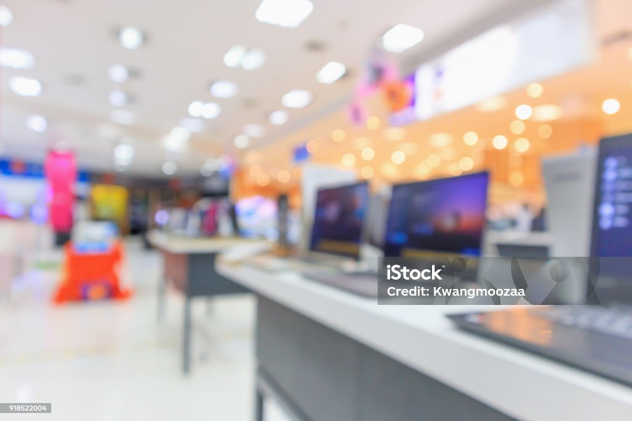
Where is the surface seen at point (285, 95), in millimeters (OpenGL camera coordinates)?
(-482, 1814, -6023)

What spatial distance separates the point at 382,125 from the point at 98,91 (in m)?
5.07

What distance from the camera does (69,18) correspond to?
3.54 metres

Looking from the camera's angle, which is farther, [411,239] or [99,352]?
[99,352]

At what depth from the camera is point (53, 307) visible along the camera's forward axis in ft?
14.1

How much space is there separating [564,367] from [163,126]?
9362mm

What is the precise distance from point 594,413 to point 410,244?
2.59 ft

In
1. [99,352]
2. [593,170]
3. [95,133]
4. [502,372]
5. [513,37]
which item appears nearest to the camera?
[502,372]

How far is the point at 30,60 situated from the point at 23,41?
85cm

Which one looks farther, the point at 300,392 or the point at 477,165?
the point at 477,165

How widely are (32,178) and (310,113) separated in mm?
13403

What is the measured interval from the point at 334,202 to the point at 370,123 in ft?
19.9

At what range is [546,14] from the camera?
3.14m

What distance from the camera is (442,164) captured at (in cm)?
1235

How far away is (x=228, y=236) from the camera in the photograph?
3762mm

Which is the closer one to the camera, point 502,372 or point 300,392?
point 502,372

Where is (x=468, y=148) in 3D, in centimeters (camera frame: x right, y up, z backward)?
(383, 156, -961)

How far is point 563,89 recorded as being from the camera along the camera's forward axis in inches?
208

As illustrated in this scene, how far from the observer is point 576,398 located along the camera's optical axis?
368 mm

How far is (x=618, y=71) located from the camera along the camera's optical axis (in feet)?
15.6

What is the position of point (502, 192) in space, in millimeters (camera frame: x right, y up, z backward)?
(4687, 443, -9625)

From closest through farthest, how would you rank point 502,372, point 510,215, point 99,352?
point 502,372 < point 99,352 < point 510,215

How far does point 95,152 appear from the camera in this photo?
12.8 meters
